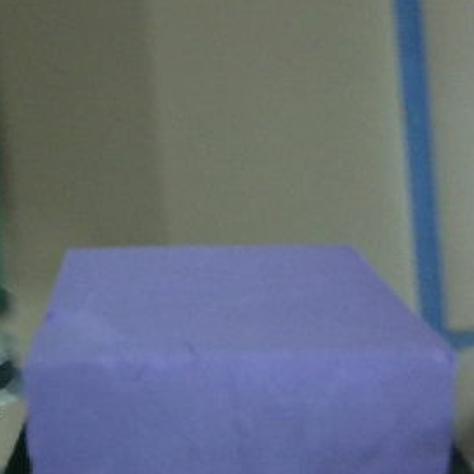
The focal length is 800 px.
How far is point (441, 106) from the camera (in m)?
0.294
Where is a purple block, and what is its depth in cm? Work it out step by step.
Location: (238, 389)
Edges: (26, 395), (454, 395)
Size in pixels = 454 - 26 = 428 px
True size: about 6.1 cm
Depth = focal length * true size / size in pixels = 800 * 6.1 / 428 = 11.4 cm
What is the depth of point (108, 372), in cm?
11.3
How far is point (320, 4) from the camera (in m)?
0.290
